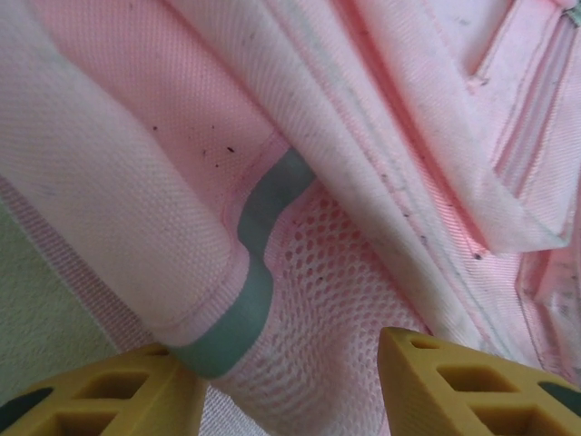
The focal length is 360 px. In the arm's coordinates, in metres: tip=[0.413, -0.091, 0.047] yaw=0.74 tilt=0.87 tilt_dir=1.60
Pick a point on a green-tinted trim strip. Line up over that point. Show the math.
Green-tinted trim strip: pixel (211, 356)
Where the gripper would land: (289, 344)
Error right in the picture ~ -0.028 m
Error up in the picture ~ 0.002 m
Picture right, in the arm's axes = (cos(yaw), sin(yaw)) = (cos(0.74), sin(0.74)) = (0.738, 0.674)
Picture up, in the arm's axes = (-sin(yaw), cos(yaw)) = (-0.674, 0.738)
Move = error right * picture right + error up * picture up = -0.028 * (0.738, 0.674) + 0.002 * (-0.674, 0.738) = (-0.022, -0.017) m
Goal = tip + move = (0.413, -0.091) + (-0.022, -0.017) = (0.391, -0.108) m
Distance to move = sqrt((-0.022)**2 + (-0.017)**2) = 0.028 m
Lined up before the move (within 0.02 m)? 0.028 >= 0.02, so no
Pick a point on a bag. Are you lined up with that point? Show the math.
Bag: pixel (275, 179)
Where the gripper would land: (289, 344)
Error right in the picture ~ -0.006 m
Error up in the picture ~ 0.044 m
Picture right, in the arm's axes = (cos(yaw), sin(yaw)) = (cos(0.74), sin(0.74)) = (0.738, 0.674)
Picture up, in the arm's axes = (-sin(yaw), cos(yaw)) = (-0.674, 0.738)
Move = error right * picture right + error up * picture up = -0.006 * (0.738, 0.674) + 0.044 * (-0.674, 0.738) = (-0.034, 0.028) m
Goal = tip + move = (0.413, -0.091) + (-0.034, 0.028) = (0.379, -0.063) m
Distance to move = sqrt((-0.034)**2 + 0.028**2) = 0.044 m
Lined up (within 0.02 m)? 0.044 >= 0.02, so no
